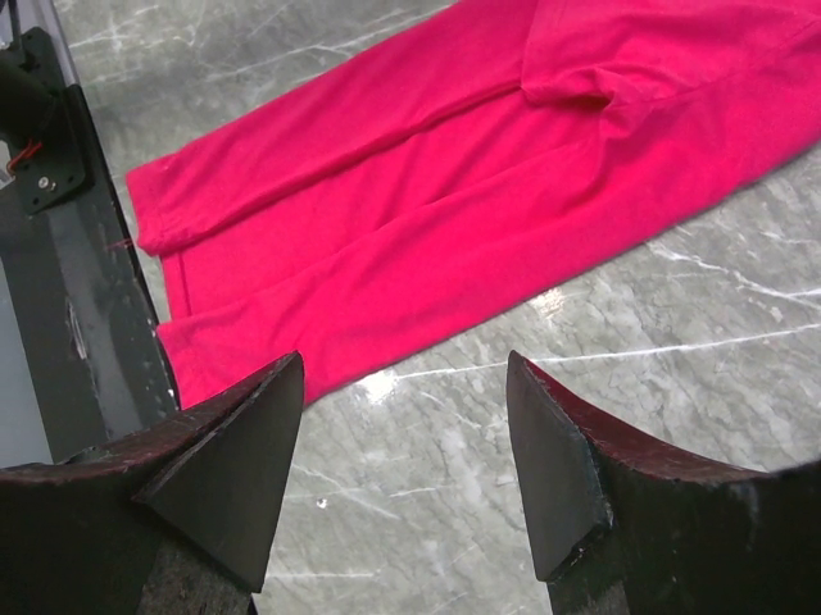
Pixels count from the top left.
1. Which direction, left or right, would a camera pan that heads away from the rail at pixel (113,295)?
Right.
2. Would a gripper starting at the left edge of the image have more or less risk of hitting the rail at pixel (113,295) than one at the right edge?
More.
